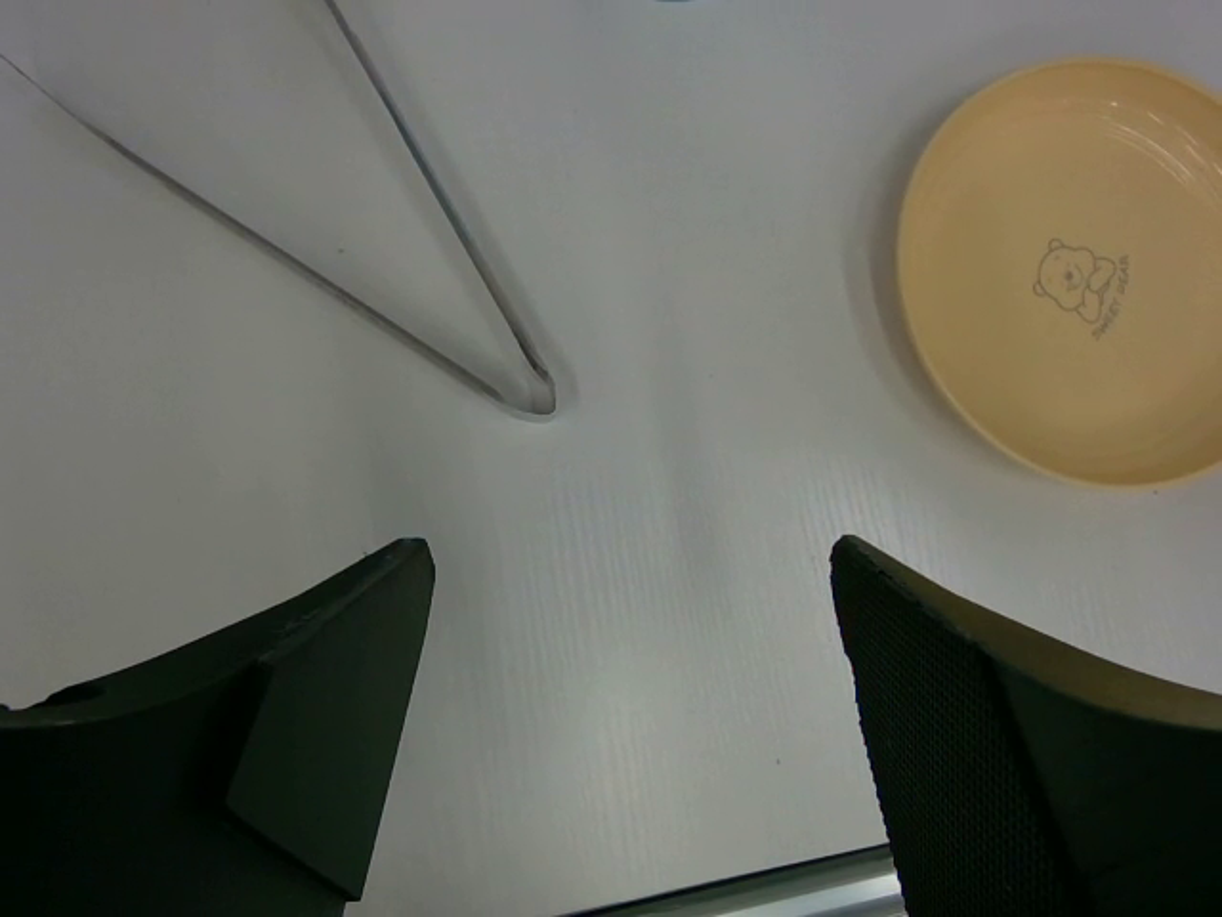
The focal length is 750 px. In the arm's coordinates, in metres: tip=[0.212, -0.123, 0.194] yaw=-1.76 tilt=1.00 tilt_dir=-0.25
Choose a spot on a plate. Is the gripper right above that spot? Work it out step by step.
Plate: pixel (1062, 211)
Going straight down, the gripper lands at: (593, 554)
Error right in the image ~ 0.224 m
Error up in the image ~ 0.162 m
Image right, in the arm's axes = (cos(yaw), sin(yaw)) = (cos(-1.76), sin(-1.76)) = (-0.188, -0.982)
Image up, in the arm's axes = (-sin(yaw), cos(yaw)) = (0.982, -0.188)
Move = error right * image right + error up * image up = 0.224 * (-0.188, -0.982) + 0.162 * (0.982, -0.188) = (0.117, -0.250) m
Goal = tip + move = (0.212, -0.123) + (0.117, -0.250) = (0.329, -0.373) m
Length of the move = sqrt(0.117**2 + (-0.250)**2) = 0.276 m
Lined up (within 0.02 m)? 0.276 >= 0.02, so no
